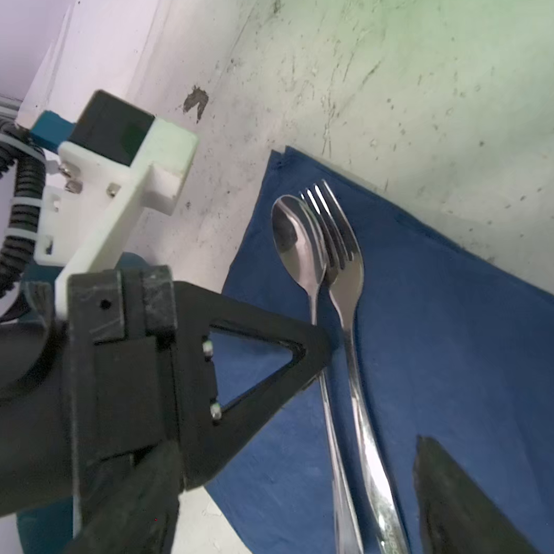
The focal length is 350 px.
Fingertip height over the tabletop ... 78 mm
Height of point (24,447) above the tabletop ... 123 mm
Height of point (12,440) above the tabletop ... 126 mm
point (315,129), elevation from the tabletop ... 0 mm
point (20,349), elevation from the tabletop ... 122 mm
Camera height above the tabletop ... 151 mm
